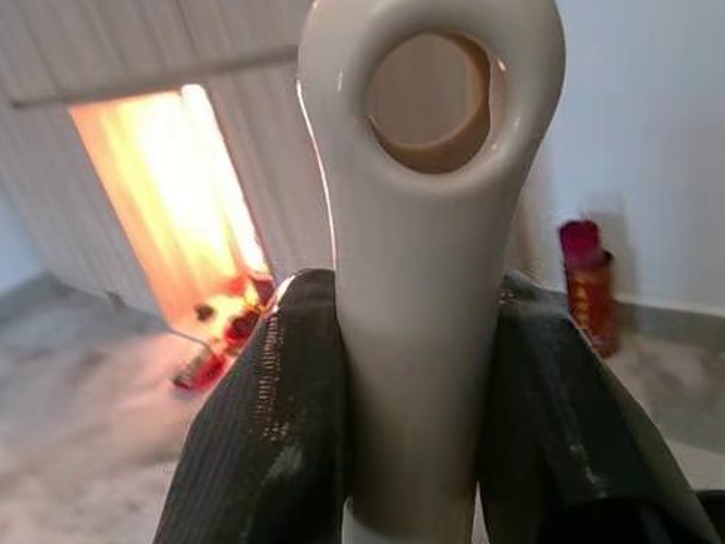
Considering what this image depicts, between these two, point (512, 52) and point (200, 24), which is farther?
point (200, 24)

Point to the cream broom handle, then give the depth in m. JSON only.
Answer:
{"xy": [427, 197], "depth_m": 0.064}

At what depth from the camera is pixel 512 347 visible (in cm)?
7.6

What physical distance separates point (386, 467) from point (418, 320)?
2.2cm

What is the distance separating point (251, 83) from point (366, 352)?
1.033 m

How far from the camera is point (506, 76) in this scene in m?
0.063

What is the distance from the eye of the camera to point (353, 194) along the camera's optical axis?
0.066m

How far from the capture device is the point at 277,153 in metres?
1.076

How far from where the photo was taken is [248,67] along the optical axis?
101.5 centimetres

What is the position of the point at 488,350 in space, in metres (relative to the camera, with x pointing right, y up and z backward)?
(0.016, -0.010, -0.076)

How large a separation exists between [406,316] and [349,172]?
17 mm

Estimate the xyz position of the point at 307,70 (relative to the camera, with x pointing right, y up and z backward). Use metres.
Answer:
(-0.006, 0.022, -0.063)

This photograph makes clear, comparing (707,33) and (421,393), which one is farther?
(707,33)

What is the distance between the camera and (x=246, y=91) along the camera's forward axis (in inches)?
41.20

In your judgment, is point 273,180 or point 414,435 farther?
point 273,180

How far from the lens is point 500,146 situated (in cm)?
6.5

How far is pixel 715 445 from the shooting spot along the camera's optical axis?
1.003 m
